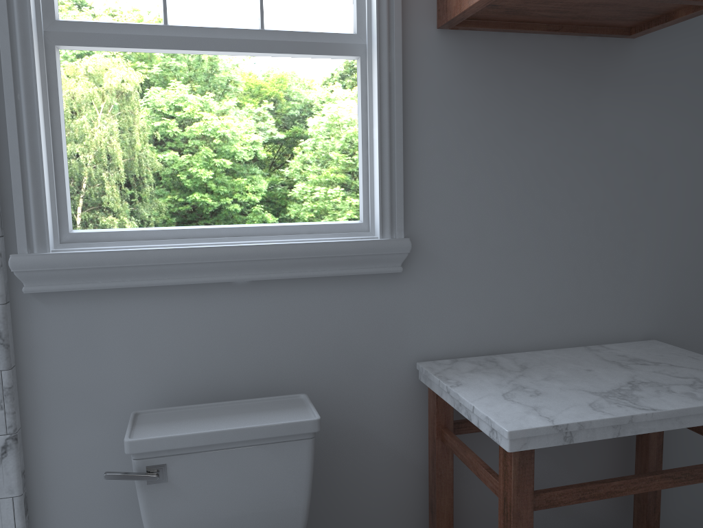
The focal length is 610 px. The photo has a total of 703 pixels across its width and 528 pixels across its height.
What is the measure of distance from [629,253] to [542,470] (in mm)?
747

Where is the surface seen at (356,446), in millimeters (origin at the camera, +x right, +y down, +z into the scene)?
(15, 532, 1778)

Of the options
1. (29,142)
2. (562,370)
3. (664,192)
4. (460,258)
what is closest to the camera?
(29,142)

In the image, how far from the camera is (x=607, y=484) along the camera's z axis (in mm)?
1394

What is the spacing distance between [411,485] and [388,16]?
135 centimetres

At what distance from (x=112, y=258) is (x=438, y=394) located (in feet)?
2.99

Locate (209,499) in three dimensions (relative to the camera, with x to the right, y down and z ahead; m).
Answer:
(-0.33, 0.55, 1.41)

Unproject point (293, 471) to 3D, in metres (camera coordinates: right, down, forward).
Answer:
(-0.14, 0.50, 1.46)

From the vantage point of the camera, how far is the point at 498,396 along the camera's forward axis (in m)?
1.48

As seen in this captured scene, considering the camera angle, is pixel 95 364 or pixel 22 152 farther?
pixel 95 364

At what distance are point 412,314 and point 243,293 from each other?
494 mm

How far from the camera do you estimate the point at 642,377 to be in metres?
1.60

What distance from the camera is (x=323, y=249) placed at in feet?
5.37

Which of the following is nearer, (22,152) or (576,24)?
(22,152)

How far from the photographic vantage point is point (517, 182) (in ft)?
5.95

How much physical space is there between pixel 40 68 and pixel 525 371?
1468mm

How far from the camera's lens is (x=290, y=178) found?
45.6ft

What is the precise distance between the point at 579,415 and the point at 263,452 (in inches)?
28.5

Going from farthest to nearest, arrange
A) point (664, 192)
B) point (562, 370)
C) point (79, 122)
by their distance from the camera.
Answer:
1. point (79, 122)
2. point (664, 192)
3. point (562, 370)

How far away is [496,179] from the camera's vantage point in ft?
5.89

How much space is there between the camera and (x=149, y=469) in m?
1.37

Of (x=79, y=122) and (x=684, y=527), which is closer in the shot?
(x=684, y=527)

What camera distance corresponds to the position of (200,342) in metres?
1.63
